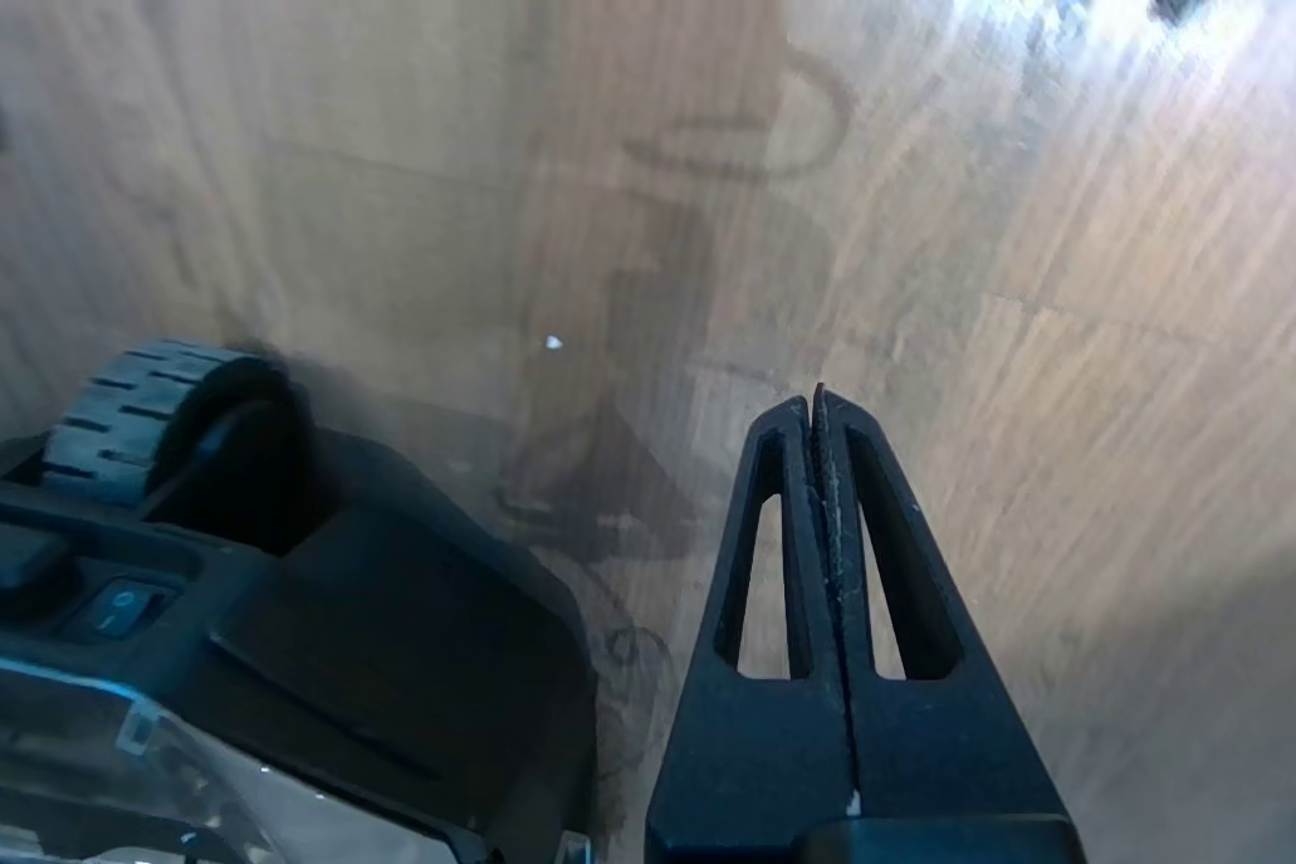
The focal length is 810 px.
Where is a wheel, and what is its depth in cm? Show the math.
Pixel: (171, 385)
Edges: (114, 361), (184, 462)
Span in pixels = √((184 − 114)² + (462 − 361)²) = 123 px
Real span ≈ 6.3 cm
Depth = focal length × real span ÷ span in pixels = 810 × 6.3 ÷ 123 = 41.5 cm
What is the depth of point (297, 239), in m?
0.449
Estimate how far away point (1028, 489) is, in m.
0.486
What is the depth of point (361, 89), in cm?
40.0
